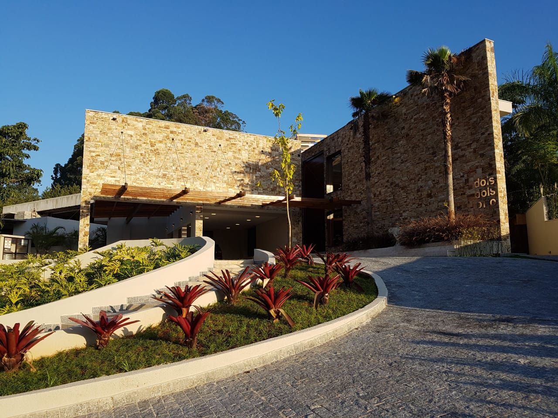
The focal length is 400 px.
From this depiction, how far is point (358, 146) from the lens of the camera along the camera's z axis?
20.6 meters

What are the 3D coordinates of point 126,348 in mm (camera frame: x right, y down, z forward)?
(-1899, 1737, 4949)

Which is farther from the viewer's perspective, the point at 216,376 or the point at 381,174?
the point at 381,174

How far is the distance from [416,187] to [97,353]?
14.4 meters

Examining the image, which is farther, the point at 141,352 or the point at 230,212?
the point at 230,212

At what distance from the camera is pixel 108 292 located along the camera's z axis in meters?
6.43

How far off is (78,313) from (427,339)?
5009mm

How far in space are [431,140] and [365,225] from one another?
5287 mm

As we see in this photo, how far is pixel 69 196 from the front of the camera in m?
22.5

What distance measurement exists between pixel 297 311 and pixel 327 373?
196 cm

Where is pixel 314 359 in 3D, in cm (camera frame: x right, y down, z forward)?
(42, 179, 475)

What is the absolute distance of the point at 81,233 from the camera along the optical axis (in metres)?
17.7

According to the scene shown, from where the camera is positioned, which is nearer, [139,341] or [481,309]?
[139,341]

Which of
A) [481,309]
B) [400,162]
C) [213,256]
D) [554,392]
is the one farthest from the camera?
[400,162]

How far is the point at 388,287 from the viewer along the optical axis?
822 centimetres

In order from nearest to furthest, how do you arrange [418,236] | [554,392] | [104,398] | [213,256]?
[554,392], [104,398], [213,256], [418,236]

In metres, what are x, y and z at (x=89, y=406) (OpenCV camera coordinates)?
(-1.82, 1.90, 3.82)

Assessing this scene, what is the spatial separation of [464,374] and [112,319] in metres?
4.13

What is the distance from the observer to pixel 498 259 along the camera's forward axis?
10.7m

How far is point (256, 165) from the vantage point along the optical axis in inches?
877

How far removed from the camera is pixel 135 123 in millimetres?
19516

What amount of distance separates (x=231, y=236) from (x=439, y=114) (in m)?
20.4

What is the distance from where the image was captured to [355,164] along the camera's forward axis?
20.8m
